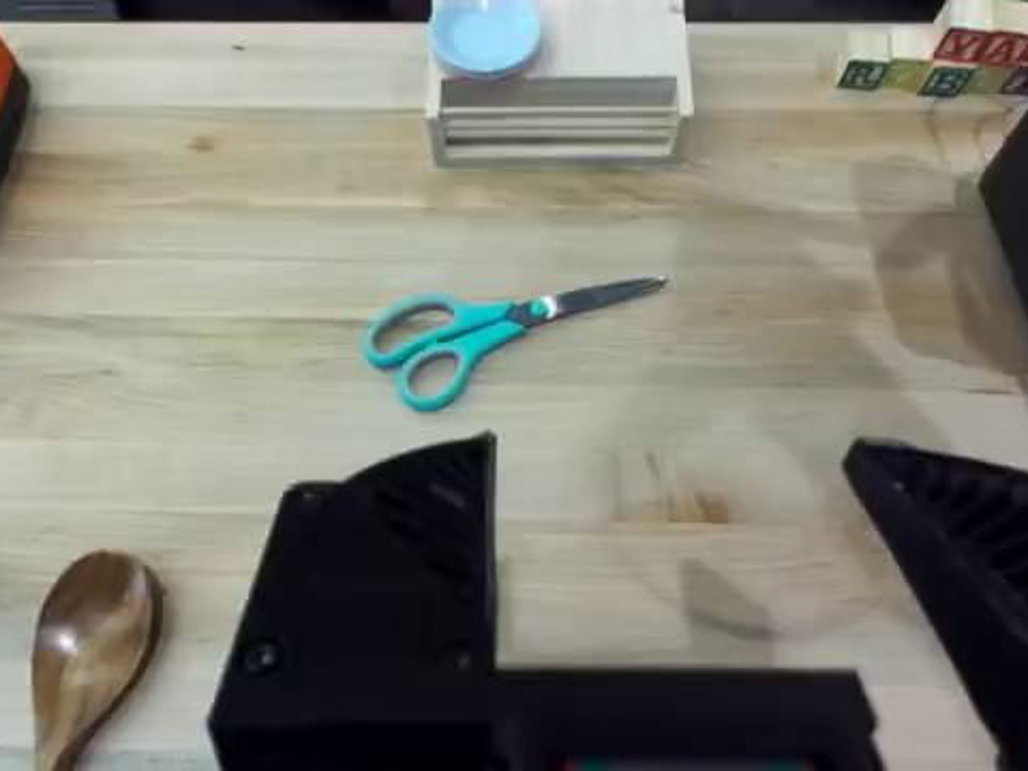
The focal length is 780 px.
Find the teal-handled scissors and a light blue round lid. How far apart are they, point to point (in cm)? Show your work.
Teal-handled scissors: pixel (489, 333), depth ≈ 52.2 cm
Light blue round lid: pixel (487, 33), depth ≈ 54.2 cm
Difference across the image ≈ 21.0 cm
Depth difference = 54.2 − 52.2 = 2.0 cm
Distance = √(difference across the image² + depth difference²) = √(21.0² + 2.0²) = 21.1 cm
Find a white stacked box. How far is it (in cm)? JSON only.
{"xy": [557, 91], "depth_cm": 55.1}
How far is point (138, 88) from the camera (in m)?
0.621
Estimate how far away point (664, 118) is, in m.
0.544
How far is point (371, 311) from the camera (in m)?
0.543
